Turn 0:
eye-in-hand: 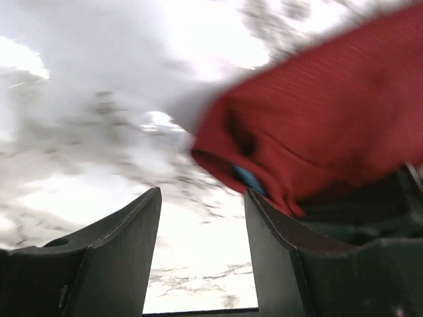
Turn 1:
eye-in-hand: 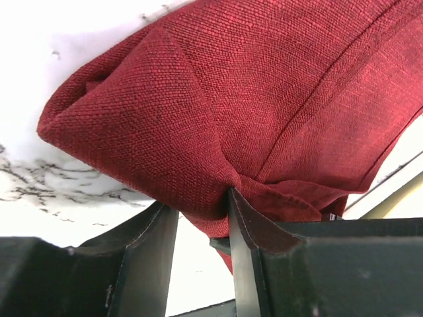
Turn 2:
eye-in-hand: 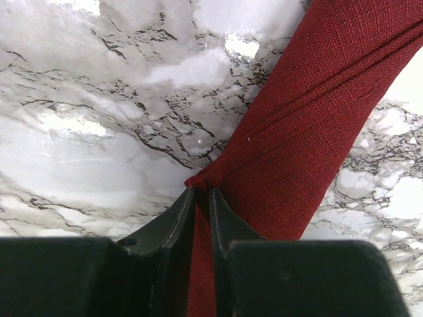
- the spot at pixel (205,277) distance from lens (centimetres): 17
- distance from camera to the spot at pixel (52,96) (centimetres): 12
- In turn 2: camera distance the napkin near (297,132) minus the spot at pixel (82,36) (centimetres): 3
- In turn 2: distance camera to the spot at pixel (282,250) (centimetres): 3
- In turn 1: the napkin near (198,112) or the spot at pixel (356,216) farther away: spot at pixel (356,216)
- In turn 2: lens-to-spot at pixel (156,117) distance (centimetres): 13
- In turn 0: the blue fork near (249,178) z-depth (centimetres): 20
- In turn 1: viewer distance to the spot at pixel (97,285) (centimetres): 5
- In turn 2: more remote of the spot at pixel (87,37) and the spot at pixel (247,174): spot at pixel (247,174)
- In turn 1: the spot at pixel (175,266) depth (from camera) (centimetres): 22
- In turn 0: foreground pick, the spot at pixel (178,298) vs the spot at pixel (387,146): spot at pixel (387,146)
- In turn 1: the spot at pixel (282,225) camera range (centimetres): 16
